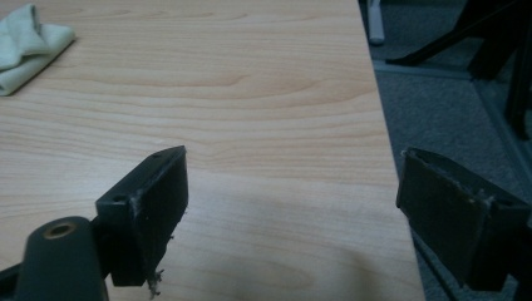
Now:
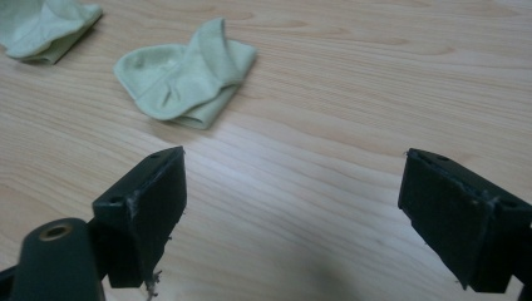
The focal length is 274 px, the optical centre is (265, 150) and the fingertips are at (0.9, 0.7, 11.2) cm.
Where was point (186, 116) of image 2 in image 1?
out of view
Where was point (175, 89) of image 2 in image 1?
out of view
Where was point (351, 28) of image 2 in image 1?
[169, 10]
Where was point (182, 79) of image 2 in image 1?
out of view
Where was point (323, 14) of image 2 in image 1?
[146, 3]
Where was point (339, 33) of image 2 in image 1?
[158, 14]
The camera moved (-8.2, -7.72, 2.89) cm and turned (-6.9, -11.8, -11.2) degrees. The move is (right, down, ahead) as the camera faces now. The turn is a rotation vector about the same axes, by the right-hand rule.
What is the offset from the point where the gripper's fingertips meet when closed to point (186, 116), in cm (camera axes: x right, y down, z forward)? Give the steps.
Same point in image 1: out of view, so can't triangulate
Estimated depth ≈ 17.9 cm
Right of the camera = (x − centre x) × depth ÷ focal length = (186 − 265) × 17.9 ÷ 274 = -5.2 cm
Down from the camera = (y − centre y) × depth ÷ focal length = (116 − 150) × 17.9 ÷ 274 = -2.2 cm
From the fingertips = (right, down, depth) − fingertips = (-5.2, -2.2, 17.9) − (0.9, 0.7, 11.2) = (-6.1, -2.9, 6.7) cm
Would the fingertips close on that exact spot? no
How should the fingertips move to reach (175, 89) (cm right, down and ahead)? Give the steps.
Same point in image 1: out of view, so can't triangulate
Estimated depth ≈ 18.6 cm
Right of the camera = (x − centre x) × depth ÷ focal length = (175 − 265) × 18.6 ÷ 274 = -6.1 cm
Down from the camera = (y − centre y) × depth ÷ focal length = (89 − 150) × 18.6 ÷ 274 = -4.1 cm
From the fingertips = (right, down, depth) − fingertips = (-6.1, -4.1, 18.6) − (0.9, 0.7, 11.2) = (-7.0, -4.8, 7.4) cm
Would the fingertips close on that exact spot? no
